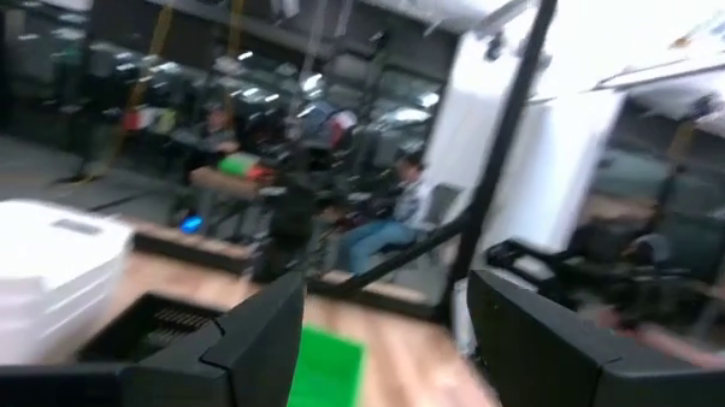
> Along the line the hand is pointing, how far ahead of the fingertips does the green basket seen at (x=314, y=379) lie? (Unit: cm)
Still 28.9 centimeters.
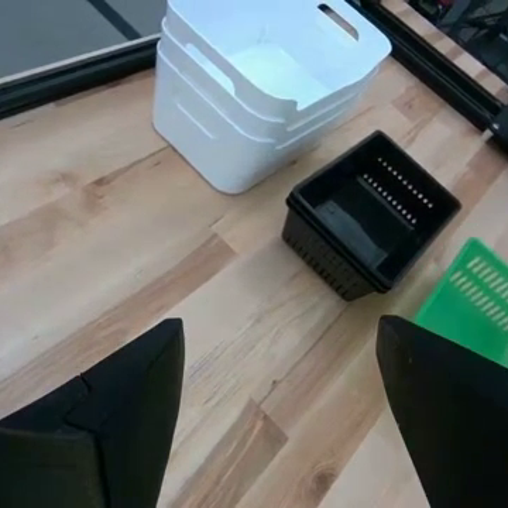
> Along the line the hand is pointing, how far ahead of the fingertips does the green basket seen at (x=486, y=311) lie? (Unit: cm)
Still 32.4 centimeters.
